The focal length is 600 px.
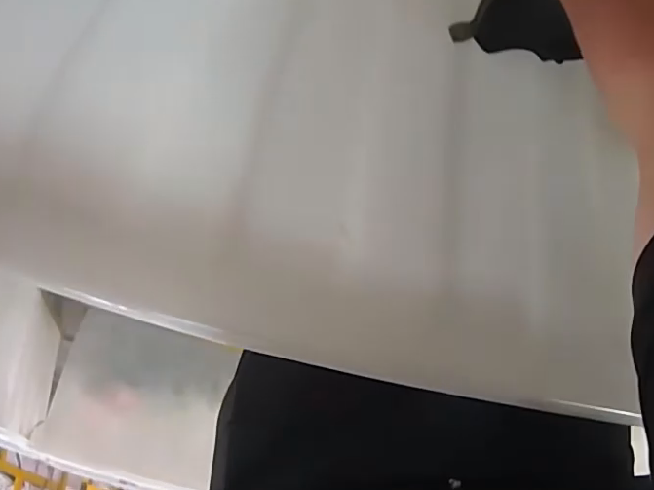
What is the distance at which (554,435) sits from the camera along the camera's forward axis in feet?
1.35

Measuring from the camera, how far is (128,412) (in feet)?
7.47

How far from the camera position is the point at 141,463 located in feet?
7.53

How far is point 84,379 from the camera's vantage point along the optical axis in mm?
2303

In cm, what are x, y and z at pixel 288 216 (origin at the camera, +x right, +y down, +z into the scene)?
(-2.5, -1.8, 39.5)

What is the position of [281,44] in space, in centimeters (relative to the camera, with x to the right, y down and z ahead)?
(-3.8, -15.3, 44.2)

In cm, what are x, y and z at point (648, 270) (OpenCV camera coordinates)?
(14.2, 1.1, 23.8)

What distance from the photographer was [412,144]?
451mm

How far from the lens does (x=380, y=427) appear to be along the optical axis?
17.13 inches

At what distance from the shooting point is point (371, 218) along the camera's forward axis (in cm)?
41.3

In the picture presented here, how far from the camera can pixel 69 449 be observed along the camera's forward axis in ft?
7.48

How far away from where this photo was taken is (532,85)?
0.53m
